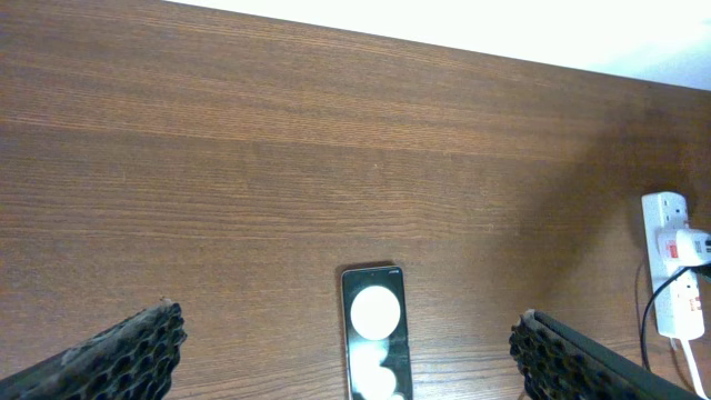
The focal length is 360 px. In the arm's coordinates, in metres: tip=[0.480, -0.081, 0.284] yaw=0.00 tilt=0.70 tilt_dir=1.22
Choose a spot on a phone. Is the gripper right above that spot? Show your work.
Phone: pixel (373, 287)
Going straight down, the gripper lands at: (274, 285)
Offset right in the image ≈ 0.107 m
Offset up in the image ≈ -0.001 m
Image right, in the arm's axes = (cos(yaw), sin(yaw)) = (cos(0.00), sin(0.00)) = (1.000, 0.000)
Image up, in the arm's axes = (-sin(yaw), cos(yaw)) = (0.000, 1.000)
Move = offset right × image right + offset up × image up = 0.107 × (1.000, 0.000) + (-0.001) × (0.000, 1.000) = (0.107, -0.001) m
Target = tip + move = (0.480, -0.081) + (0.107, -0.001) = (0.587, -0.082) m
Length of the move = √(0.107² + (-0.001)²) = 0.107 m
Lined up (within 0.02 m)? 0.107 ≥ 0.02, so no
